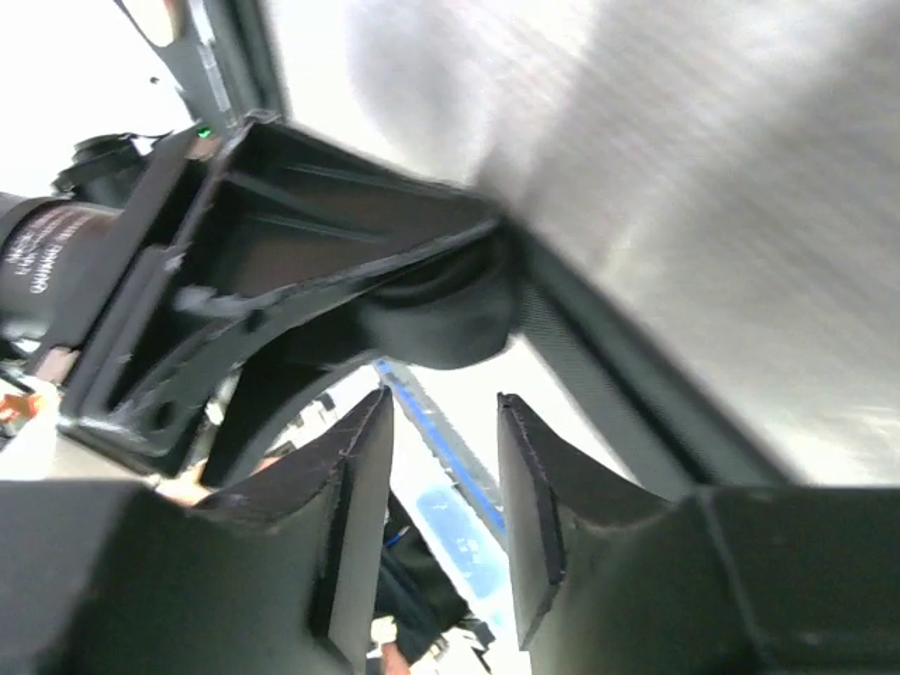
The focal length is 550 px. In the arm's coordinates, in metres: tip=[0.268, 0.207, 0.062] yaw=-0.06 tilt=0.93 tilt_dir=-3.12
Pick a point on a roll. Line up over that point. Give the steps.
Roll: pixel (440, 321)
Where the gripper would land: (585, 311)
Gap right in the image ≈ -0.025 m
Gap up in the image ≈ -0.002 m
Image right, in the arm's axes = (cos(yaw), sin(yaw)) = (cos(-0.06), sin(-0.06)) = (0.998, -0.060)
Image up, in the arm's axes = (-sin(yaw), cos(yaw)) = (0.060, 0.998)
Move = gap right × image right + gap up × image up = -0.025 × (0.998, -0.060) + (-0.002) × (0.060, 0.998) = (-0.025, 0.000) m
New position = tip + move = (0.268, 0.207) + (-0.025, 0.000) = (0.243, 0.207) m
Distance to move = √((-0.025)² + 0.000²) = 0.025 m
Lined up to begin with (within 0.02 m)? 0.025 ≥ 0.02, so no
